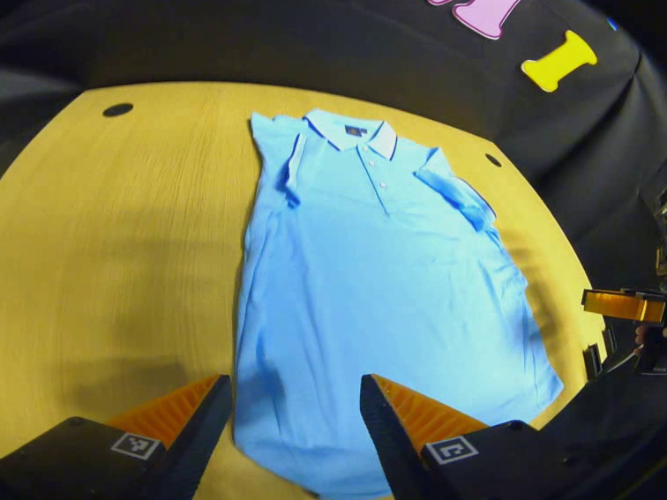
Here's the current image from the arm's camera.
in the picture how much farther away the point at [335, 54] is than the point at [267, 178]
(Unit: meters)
Approximately 0.112 m.
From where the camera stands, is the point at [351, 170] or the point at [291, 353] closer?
Going with the point at [291, 353].
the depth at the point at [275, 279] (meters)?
That's 0.225 m.
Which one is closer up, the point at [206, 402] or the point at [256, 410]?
I'd say the point at [206, 402].
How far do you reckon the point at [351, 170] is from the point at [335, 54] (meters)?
Looks like 0.289 m.
